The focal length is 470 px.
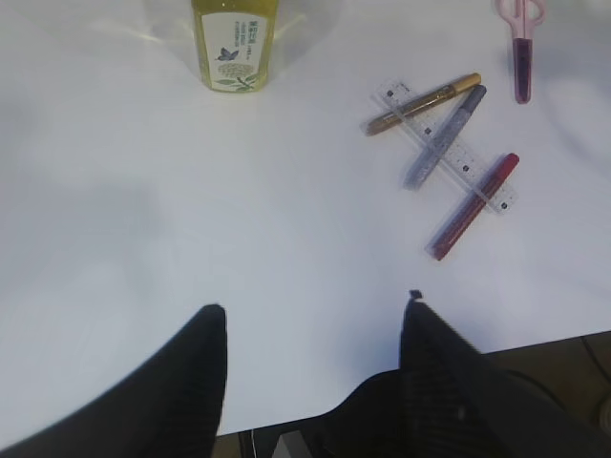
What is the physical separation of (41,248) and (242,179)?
0.565 feet

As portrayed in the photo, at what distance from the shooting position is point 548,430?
67 mm

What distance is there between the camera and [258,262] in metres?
0.41

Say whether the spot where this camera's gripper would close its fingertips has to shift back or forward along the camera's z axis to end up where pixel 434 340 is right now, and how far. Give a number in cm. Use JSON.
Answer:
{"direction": "back", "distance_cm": 2.4}

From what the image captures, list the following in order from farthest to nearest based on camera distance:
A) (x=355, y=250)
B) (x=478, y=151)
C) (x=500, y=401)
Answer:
(x=478, y=151) → (x=355, y=250) → (x=500, y=401)

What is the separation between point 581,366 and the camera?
0.67 meters

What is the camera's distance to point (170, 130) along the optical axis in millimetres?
417

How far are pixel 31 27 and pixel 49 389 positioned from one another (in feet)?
1.00

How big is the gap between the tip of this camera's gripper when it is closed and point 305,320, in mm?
295

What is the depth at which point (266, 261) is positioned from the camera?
1.351ft

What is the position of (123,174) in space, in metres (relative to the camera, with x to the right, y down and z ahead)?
(-0.156, -0.034, 0.404)

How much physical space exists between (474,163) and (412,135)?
67 millimetres

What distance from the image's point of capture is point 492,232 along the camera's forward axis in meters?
0.45

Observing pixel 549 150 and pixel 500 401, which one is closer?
pixel 500 401

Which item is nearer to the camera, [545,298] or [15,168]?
[15,168]

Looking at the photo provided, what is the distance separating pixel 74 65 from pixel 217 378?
39.3 cm

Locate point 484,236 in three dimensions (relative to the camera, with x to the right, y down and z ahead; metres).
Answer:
(0.170, 0.021, 0.451)

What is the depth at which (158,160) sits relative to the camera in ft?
1.35

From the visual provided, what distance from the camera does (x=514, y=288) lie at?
1.466ft

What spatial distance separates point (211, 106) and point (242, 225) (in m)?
0.11

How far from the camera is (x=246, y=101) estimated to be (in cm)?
43.3

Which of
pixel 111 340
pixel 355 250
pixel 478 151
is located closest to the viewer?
pixel 111 340

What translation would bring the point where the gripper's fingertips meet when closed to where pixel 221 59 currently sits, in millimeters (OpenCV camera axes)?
(-68, -152, 246)

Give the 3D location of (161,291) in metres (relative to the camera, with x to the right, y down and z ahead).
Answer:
(-0.121, 0.065, 0.393)

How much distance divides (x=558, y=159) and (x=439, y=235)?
0.15 meters

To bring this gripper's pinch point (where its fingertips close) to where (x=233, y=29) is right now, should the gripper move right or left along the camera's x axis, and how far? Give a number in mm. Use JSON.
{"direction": "left", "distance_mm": 52}
